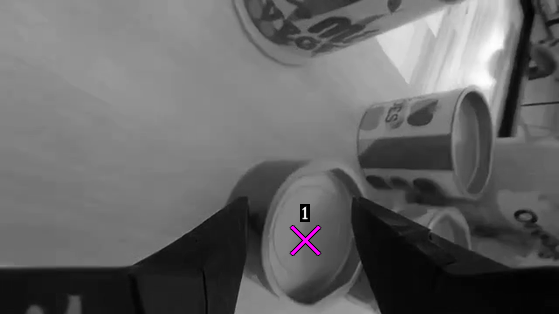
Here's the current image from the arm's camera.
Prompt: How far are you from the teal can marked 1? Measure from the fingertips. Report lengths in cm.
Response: 2.2

